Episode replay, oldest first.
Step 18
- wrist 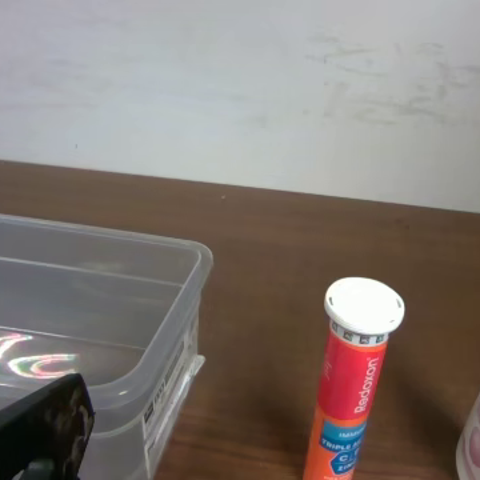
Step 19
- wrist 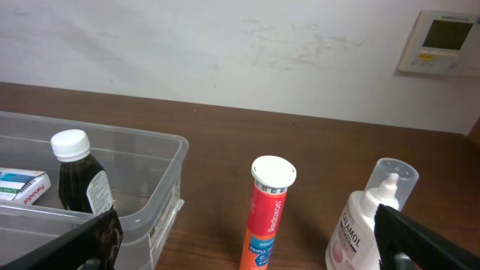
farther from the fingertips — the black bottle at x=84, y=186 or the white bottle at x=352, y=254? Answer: black bottle
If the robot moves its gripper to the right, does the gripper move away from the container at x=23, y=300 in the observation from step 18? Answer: yes
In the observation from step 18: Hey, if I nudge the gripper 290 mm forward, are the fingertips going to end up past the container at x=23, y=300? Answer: yes
